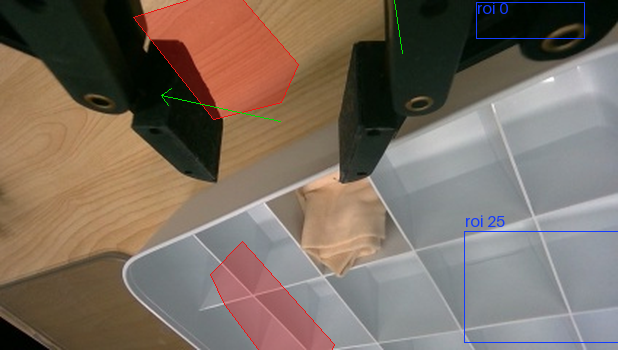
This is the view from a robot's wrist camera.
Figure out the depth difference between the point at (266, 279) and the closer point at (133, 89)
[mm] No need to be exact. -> 169 mm
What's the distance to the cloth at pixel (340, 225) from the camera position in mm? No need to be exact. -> 189 mm
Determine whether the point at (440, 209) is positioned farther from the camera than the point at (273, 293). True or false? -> False
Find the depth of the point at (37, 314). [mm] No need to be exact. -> 444 mm
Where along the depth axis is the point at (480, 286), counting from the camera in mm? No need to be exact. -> 225 mm
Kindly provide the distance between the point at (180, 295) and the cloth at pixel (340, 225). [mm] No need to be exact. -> 150 mm
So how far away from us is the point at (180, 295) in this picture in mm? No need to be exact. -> 249 mm
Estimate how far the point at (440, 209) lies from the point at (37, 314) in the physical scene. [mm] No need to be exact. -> 556 mm
